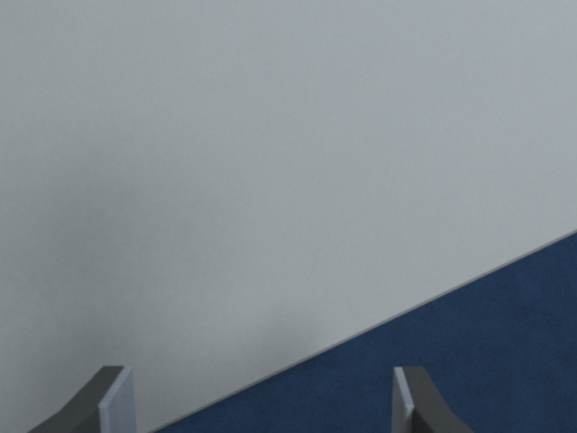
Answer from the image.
what's the real distance the spot at pixel (334, 265) to the spot at pixel (535, 133)
I need it in cm.
=> 8.9
Roughly how far is the spot at pixel (70, 188) from the spot at pixel (40, 106) in the actual scene in cm?
=> 3.1
If I drew a straight line from the spot at pixel (446, 312) to the spot at pixel (311, 104), how long would it be in cm?
=> 106.5
